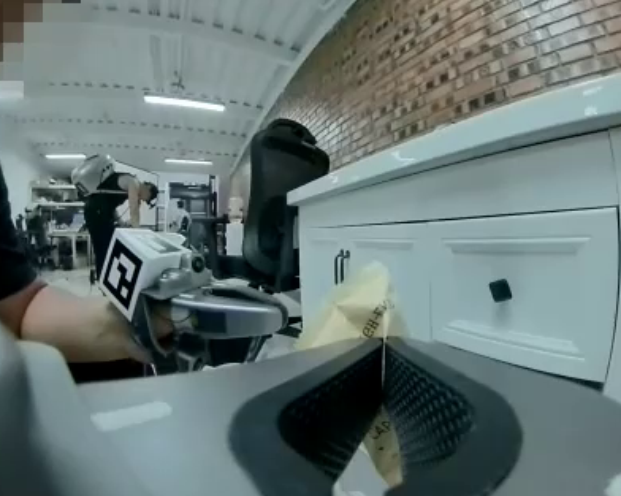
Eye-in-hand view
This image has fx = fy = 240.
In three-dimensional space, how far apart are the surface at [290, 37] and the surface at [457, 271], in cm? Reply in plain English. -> My estimate is 321.9 cm.
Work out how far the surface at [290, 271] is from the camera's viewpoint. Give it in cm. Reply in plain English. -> Maybe 111.2 cm.
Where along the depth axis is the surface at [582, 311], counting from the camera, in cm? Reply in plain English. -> About 16.2 cm from the camera.
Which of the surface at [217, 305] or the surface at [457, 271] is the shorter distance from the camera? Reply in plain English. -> It's the surface at [217, 305].
